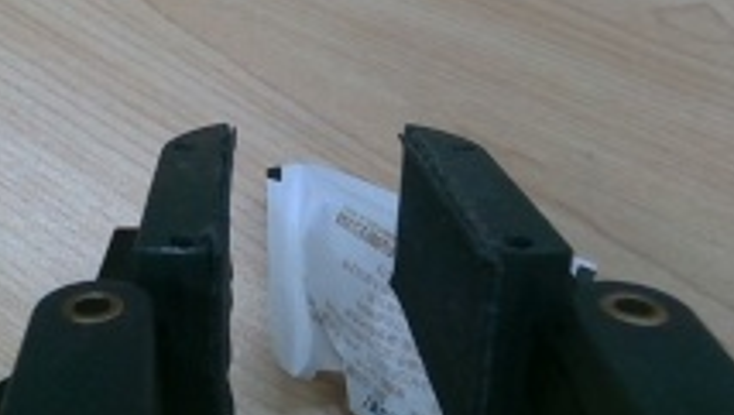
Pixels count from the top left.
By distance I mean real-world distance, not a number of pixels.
**Question:** Calculate the distance from the spot at pixel <300, 84> to the spot at pixel <255, 317>.
**Answer:** 5.5 cm.

**Question:** Can you tell how far the small white printed paper sachet at pixel <351, 330> is from the camera?
**Answer:** 13.9 cm.

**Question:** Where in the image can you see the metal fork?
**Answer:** I'd need a view that shows the metal fork, and this one doesn't.

